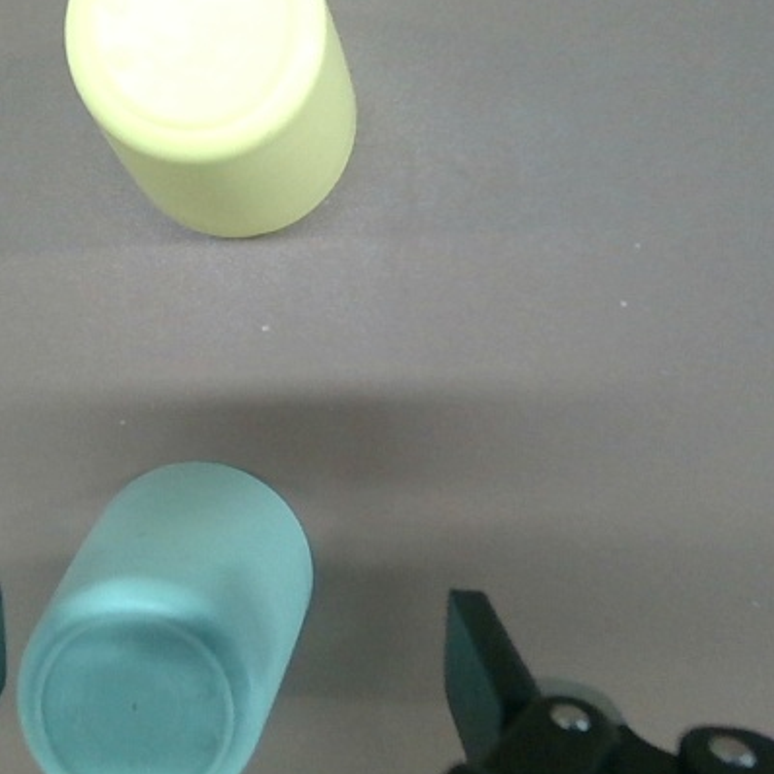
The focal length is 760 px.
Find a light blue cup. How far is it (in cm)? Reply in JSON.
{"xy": [164, 638], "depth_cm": 15.7}
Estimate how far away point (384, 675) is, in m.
0.24
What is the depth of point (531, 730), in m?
0.10
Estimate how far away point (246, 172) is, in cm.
17.6
